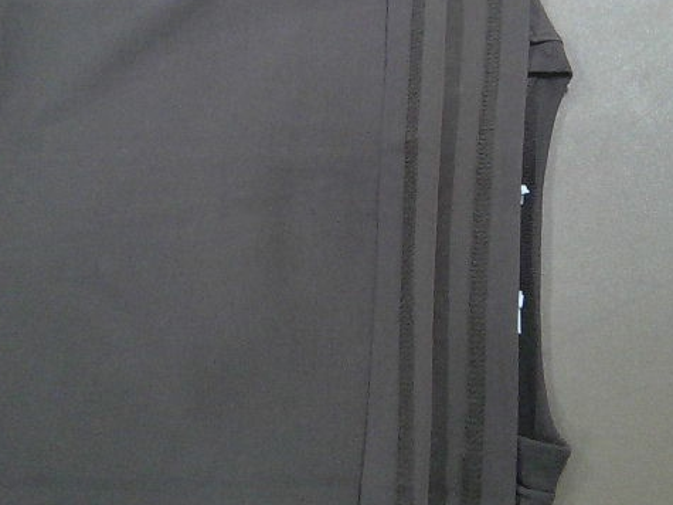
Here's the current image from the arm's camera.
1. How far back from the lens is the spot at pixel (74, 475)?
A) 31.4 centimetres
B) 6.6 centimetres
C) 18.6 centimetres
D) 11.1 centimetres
A
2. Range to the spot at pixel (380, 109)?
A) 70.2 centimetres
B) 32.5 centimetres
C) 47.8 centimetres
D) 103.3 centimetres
B
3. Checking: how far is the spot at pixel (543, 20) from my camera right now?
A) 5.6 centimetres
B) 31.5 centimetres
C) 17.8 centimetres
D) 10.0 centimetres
B
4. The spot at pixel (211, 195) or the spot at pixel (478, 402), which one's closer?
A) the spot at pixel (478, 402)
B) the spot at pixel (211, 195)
A
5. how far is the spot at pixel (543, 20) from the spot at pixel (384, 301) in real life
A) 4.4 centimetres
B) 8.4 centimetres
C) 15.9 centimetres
C
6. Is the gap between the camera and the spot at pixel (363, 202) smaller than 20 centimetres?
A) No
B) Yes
A
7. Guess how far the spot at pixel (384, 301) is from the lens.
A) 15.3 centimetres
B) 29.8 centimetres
B
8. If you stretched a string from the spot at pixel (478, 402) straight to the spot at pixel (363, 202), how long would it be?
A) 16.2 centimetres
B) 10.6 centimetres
B
